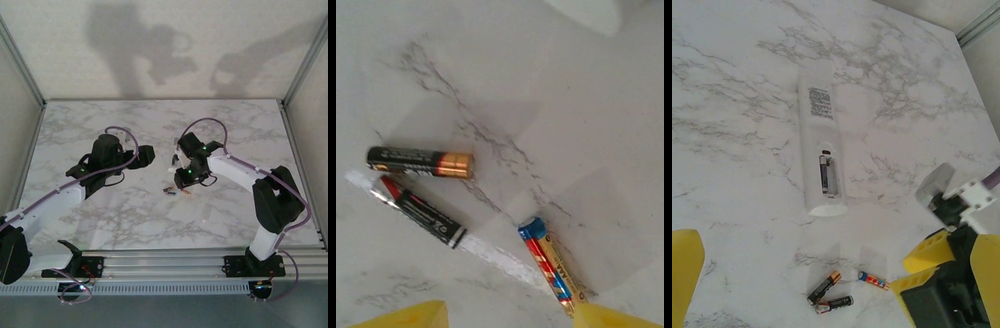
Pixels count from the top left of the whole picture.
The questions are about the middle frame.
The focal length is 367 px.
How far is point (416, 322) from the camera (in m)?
0.077
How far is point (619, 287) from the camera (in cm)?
14.6
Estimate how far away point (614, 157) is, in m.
0.135
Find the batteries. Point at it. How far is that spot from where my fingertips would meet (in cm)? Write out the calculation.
Where the fingertips would meet: pixel (511, 319), depth ≈ 9.3 cm
Batteries: pixel (420, 162), depth ≈ 14.2 cm
Forward = object depth − fingertip depth = 14.2 − 9.3 = 4.9 cm
Right of the fingertips ≈ -3.5 cm
Down from the fingertips ≈ -4.2 cm
Distance = √(forward² + right² + down²) = √(4.9² + (-3.5)² + (-4.2)²) = 7.3 cm
